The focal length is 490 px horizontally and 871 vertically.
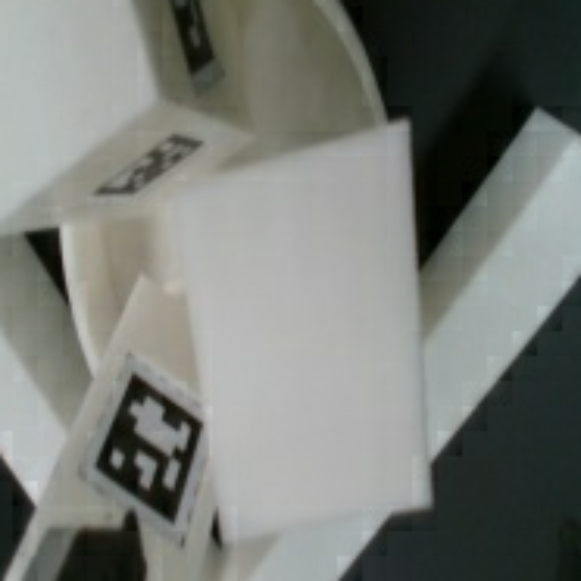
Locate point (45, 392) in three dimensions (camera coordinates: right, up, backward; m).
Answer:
(-0.079, -0.018, -0.164)

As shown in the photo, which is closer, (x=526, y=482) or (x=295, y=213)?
(x=295, y=213)

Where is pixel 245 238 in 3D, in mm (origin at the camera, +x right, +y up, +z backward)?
(-7, 4, -74)

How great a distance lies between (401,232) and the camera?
0.236 ft

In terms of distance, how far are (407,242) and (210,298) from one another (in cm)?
3.0

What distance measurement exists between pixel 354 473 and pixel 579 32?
0.434 feet

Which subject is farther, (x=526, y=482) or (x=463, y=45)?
(x=526, y=482)

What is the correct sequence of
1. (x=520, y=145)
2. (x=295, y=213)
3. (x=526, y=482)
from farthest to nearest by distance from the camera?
(x=526, y=482) > (x=520, y=145) > (x=295, y=213)

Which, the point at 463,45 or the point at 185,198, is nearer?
the point at 185,198

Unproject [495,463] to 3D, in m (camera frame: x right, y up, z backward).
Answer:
(0.080, -0.038, -0.190)

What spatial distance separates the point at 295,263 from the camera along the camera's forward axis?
74 millimetres

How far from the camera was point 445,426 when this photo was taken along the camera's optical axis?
154 millimetres

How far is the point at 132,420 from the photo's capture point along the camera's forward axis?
5.08 inches

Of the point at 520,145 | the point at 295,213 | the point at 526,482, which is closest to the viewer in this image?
the point at 295,213

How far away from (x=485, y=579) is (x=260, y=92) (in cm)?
14.3

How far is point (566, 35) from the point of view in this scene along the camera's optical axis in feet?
0.521

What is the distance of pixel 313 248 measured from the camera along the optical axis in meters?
0.073

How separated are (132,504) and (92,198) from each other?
4.2cm

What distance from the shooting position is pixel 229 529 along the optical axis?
0.275ft

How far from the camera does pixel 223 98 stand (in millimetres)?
116

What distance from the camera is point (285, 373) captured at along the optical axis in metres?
0.078

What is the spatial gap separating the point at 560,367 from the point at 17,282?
194 millimetres

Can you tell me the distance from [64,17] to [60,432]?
0.354 ft
